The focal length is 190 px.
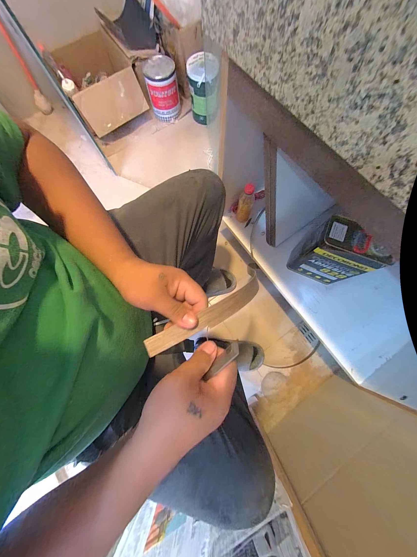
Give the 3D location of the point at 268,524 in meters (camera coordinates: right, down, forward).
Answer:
(0.101, 0.409, 0.311)

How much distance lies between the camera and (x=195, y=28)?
0.851m

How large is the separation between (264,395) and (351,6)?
0.902 m

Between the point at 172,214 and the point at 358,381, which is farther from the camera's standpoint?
the point at 358,381

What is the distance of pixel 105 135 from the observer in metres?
1.001

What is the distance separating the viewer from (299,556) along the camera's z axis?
257 mm

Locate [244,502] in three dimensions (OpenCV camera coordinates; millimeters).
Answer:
(54, 332, 277)

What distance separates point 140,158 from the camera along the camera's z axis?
108.4 centimetres

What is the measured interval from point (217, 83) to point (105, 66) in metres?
0.693

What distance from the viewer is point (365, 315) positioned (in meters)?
0.671

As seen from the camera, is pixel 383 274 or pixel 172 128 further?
pixel 172 128

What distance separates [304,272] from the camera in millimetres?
635

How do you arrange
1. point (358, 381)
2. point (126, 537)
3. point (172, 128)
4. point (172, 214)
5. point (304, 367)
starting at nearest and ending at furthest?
point (172, 214) → point (126, 537) → point (358, 381) → point (304, 367) → point (172, 128)

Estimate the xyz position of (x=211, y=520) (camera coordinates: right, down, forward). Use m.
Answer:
(0.005, 0.357, 0.276)

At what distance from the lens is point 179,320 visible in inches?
8.81

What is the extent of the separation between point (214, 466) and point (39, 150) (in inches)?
20.71

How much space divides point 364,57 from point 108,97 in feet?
4.025

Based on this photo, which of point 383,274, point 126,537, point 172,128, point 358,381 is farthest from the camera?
point 172,128

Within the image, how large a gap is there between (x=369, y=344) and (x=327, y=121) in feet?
2.360

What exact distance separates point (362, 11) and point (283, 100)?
0.094 m

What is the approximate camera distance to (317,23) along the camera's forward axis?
16.7 centimetres

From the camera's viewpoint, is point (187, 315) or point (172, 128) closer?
point (187, 315)

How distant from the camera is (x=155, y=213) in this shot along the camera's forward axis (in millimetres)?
382
